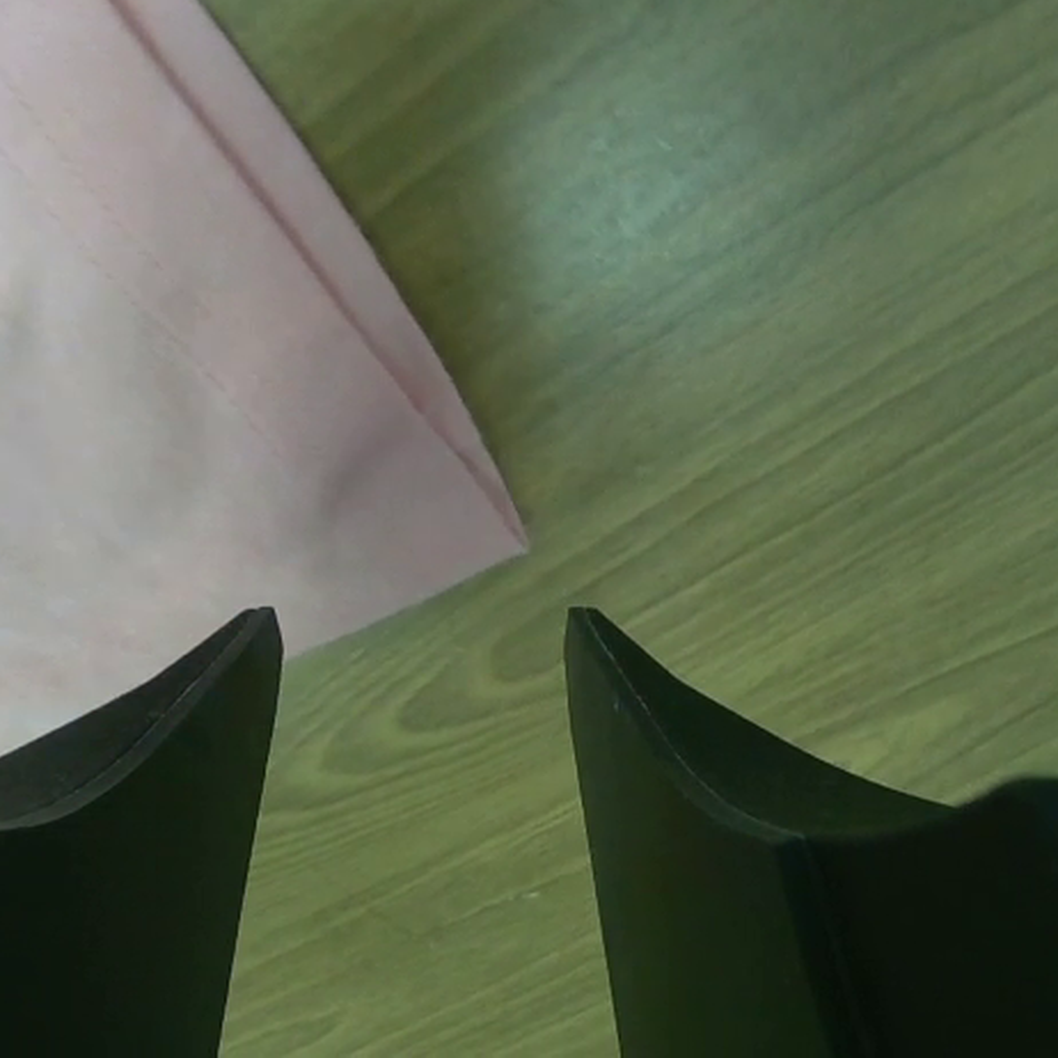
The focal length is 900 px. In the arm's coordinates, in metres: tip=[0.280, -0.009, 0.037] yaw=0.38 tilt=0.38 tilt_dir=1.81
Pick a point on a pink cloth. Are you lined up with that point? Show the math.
Pink cloth: at (79, 388)
Where the gripper would land: (415, 556)
Error right in the image ~ -0.055 m
Error up in the image ~ 0.036 m
Image right, in the arm's axes = (cos(yaw), sin(yaw)) = (cos(0.38), sin(0.38)) = (0.929, 0.371)
Image up, in the arm's axes = (-sin(yaw), cos(yaw)) = (-0.371, 0.929)
Move = error right * image right + error up * image up = -0.055 * (0.929, 0.371) + 0.036 * (-0.371, 0.929) = (-0.064, 0.013) m
Goal = tip + move = (0.280, -0.009) + (-0.064, 0.013) = (0.216, 0.004) m
Length of the move = sqrt((-0.064)**2 + 0.013**2) = 0.065 m
Lined up (within 0.02 m)? 0.065 >= 0.02, so no
